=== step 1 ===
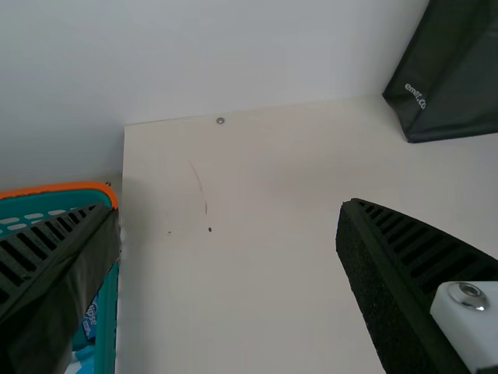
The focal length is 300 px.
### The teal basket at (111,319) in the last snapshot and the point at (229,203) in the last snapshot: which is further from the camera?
point at (229,203) in the last snapshot

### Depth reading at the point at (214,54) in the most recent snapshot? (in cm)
44.7

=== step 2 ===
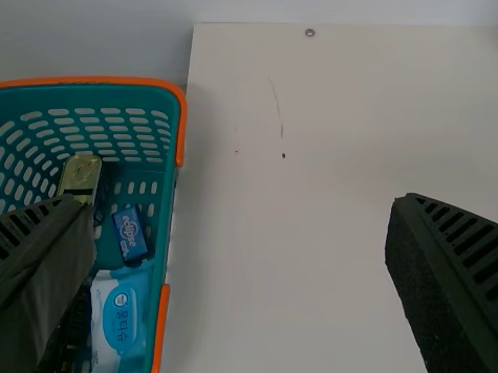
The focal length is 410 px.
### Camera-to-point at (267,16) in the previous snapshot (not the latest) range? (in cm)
41.3

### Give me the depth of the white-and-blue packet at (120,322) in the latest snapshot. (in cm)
50.5

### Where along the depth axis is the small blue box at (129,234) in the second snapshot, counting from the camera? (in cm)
58.4

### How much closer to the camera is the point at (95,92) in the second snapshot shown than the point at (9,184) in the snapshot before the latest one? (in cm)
8.4

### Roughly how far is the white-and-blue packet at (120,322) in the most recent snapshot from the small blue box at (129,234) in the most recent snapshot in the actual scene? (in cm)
12.6

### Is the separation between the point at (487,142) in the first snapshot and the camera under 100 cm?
Yes.

